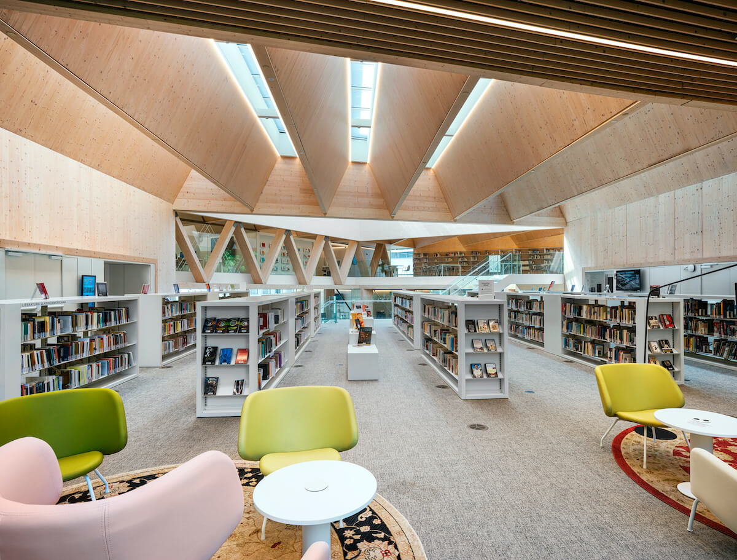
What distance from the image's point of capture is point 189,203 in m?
11.3

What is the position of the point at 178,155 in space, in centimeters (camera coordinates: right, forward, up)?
(-349, 720, 228)

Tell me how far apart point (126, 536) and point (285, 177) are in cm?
1089

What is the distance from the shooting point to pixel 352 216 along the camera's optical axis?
12156 millimetres

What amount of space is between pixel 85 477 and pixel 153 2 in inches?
143

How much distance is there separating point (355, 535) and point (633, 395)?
3206mm

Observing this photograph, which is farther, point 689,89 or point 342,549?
point 689,89

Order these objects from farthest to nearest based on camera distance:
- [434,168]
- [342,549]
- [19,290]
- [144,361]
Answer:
1. [434,168]
2. [144,361]
3. [19,290]
4. [342,549]

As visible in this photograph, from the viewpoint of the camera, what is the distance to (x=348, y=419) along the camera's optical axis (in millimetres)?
3012

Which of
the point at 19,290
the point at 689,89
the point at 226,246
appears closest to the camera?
the point at 689,89

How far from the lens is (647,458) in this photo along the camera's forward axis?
3871 mm

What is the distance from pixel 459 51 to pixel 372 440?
3992 mm

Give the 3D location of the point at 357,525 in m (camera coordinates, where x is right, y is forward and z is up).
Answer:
(-0.08, 2.81, -1.76)

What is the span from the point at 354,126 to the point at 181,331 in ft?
21.9

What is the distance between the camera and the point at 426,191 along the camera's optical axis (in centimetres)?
1227

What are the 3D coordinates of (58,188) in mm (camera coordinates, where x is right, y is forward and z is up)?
(-5708, 7199, 1683)

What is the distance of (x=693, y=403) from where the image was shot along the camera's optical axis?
5625mm

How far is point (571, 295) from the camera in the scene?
8992 mm

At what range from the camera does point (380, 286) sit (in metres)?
21.2

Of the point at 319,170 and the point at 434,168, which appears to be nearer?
the point at 319,170

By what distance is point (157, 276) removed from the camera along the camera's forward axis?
34.6 ft

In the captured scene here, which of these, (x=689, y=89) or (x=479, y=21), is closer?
(x=479, y=21)

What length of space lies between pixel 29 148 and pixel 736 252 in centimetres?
1428
